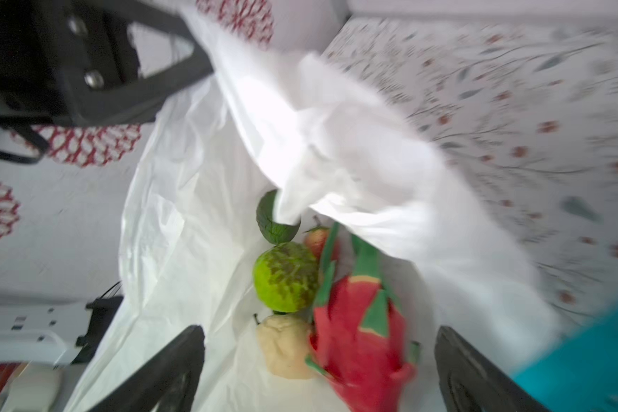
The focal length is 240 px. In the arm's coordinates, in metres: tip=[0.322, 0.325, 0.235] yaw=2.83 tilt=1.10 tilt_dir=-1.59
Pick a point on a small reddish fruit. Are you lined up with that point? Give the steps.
Small reddish fruit: at (316, 238)
Where the gripper would land if lowered straight down: (408, 350)
Gap right in the picture: about -0.098 m
Gap up in the picture: about 0.129 m
Picture right, in the arm's axes = (cos(yaw), sin(yaw)) = (cos(2.83), sin(2.83)) = (-0.952, 0.307)
Picture up, in the arm's axes = (-sin(yaw), cos(yaw)) = (-0.307, -0.952)
Move = gap right * picture right + gap up * picture up = -0.098 * (-0.952, 0.307) + 0.129 * (-0.307, -0.952) = (0.054, -0.153) m
Target = tip + move = (0.322, 0.325) + (0.054, -0.153) = (0.376, 0.172) m
Distance to move = sqrt(0.054^2 + (-0.153)^2) = 0.162 m
Lined up (within 0.02 m)? 0.162 >= 0.02, so no
